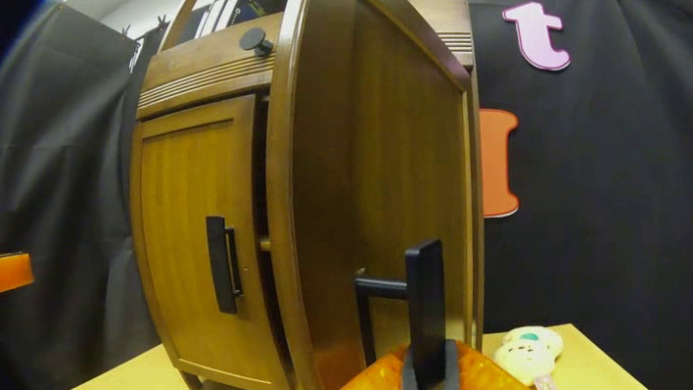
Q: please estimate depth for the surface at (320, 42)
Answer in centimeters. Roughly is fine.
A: 13cm
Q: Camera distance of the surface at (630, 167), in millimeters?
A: 600mm
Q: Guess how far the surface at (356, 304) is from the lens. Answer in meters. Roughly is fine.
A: 0.15m
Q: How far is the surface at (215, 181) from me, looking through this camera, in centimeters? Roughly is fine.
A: 42cm
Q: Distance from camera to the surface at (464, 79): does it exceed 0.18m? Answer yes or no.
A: yes
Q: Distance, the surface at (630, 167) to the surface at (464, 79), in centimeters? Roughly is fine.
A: 70cm
